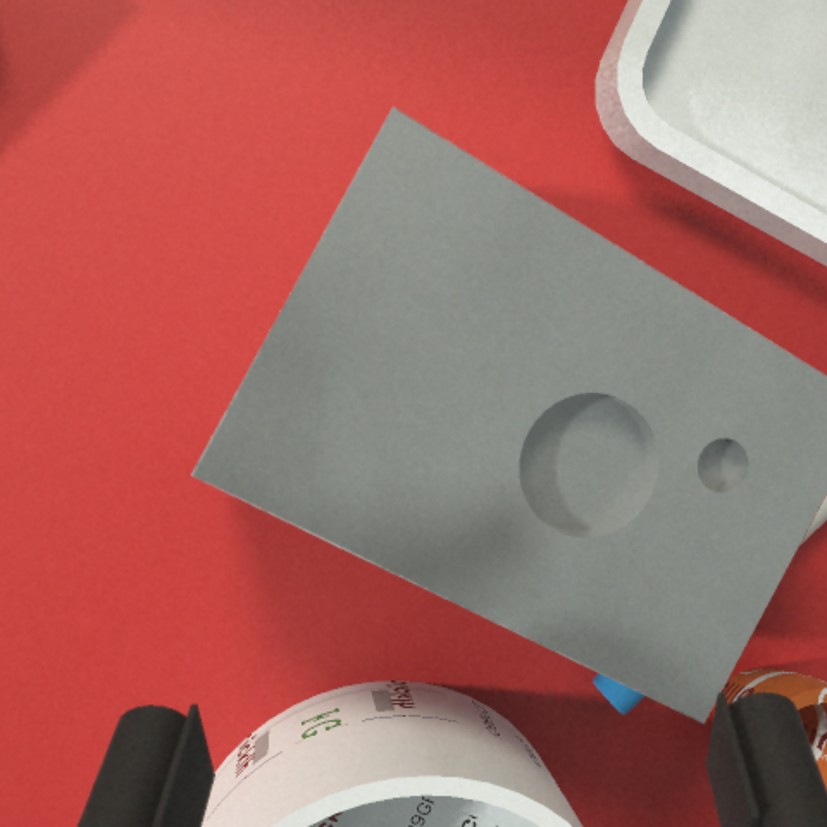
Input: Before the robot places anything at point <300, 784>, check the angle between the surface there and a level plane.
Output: 90 degrees
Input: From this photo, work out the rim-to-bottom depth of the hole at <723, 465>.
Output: 0.3 inches
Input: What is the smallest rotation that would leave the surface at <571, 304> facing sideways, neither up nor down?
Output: 90 degrees
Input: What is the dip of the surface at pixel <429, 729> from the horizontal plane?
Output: 90 degrees
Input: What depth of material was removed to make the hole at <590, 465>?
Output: 0.3 inches
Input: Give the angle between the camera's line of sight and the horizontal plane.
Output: 80 degrees
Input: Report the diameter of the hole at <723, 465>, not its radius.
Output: 0.5 inches
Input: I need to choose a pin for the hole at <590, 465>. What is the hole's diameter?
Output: 1.3 inches
